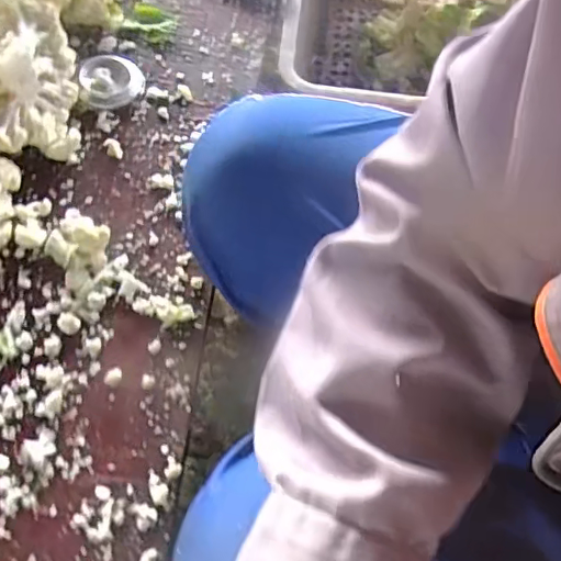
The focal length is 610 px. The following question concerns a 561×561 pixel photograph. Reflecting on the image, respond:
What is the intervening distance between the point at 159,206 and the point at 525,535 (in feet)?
1.250

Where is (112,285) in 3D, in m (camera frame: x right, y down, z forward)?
(-0.138, 0.004, 0.509)

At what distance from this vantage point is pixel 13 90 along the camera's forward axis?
0.529 m

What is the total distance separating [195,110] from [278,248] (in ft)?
0.788

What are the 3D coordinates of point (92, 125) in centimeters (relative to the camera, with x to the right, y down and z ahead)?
(-17.8, -14.8, 58.2)

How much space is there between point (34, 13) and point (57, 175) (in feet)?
0.473

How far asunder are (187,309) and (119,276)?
66 millimetres

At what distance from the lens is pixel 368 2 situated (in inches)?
43.81

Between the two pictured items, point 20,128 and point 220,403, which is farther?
point 220,403

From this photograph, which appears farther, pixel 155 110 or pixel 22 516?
pixel 155 110

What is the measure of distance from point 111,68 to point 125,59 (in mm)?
21

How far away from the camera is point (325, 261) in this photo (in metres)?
0.311

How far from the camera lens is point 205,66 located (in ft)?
2.057

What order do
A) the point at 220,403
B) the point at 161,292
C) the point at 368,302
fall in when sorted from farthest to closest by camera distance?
1. the point at 220,403
2. the point at 161,292
3. the point at 368,302

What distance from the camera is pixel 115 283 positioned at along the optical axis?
0.509 m

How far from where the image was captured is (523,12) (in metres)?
0.238

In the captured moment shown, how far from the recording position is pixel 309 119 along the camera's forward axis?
419mm

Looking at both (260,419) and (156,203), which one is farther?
(156,203)

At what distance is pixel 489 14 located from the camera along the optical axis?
37.05 inches

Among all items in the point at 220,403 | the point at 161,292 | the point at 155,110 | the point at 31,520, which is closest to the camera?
the point at 31,520

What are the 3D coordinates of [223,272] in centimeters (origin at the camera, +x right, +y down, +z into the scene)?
(-4.1, -0.6, 44.5)

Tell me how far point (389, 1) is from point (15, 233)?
2.923 feet

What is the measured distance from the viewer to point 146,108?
0.595 meters
